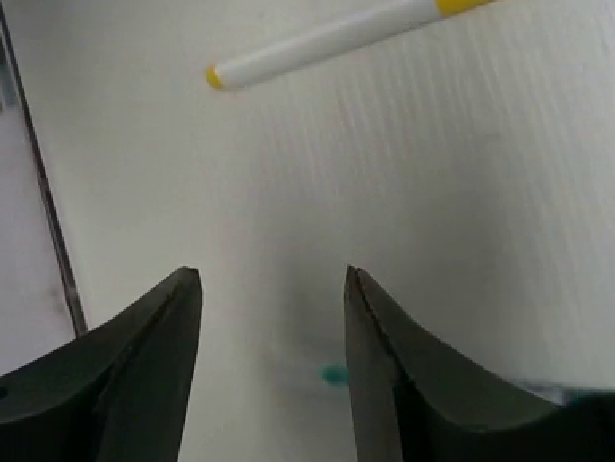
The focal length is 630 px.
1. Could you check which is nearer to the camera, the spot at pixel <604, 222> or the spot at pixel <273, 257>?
The spot at pixel <604, 222>
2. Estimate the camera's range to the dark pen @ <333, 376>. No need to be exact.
Around 24 cm
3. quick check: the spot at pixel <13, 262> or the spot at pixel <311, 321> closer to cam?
The spot at pixel <311, 321>
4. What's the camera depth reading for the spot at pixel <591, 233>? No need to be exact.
Around 20 cm
